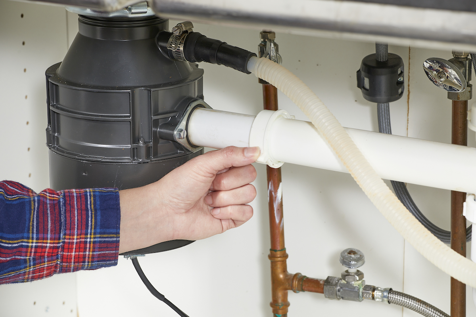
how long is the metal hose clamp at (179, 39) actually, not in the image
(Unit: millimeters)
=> around 40 millimeters
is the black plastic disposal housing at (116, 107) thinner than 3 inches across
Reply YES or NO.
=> NO
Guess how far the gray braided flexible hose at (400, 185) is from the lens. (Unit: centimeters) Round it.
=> 84 centimeters.
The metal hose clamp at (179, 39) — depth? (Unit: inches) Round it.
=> Close to 28 inches.
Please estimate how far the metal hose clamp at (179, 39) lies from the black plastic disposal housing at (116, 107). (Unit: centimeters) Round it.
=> approx 10 centimeters
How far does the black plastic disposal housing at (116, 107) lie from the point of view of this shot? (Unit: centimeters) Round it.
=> It's 71 centimeters away.
